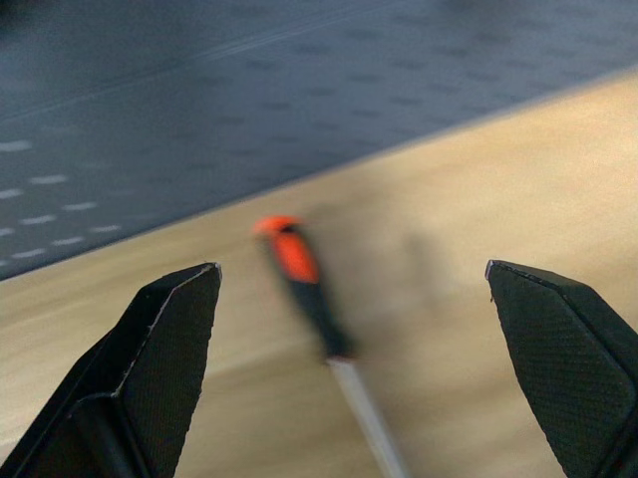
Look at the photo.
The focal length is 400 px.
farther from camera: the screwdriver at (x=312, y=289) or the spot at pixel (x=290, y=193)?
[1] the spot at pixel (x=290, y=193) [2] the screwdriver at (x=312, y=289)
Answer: [1] the spot at pixel (x=290, y=193)
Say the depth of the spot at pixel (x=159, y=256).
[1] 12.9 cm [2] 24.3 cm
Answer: [2] 24.3 cm
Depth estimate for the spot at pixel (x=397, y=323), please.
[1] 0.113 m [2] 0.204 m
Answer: [2] 0.204 m
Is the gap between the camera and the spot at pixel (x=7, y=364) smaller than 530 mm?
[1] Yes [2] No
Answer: [1] Yes
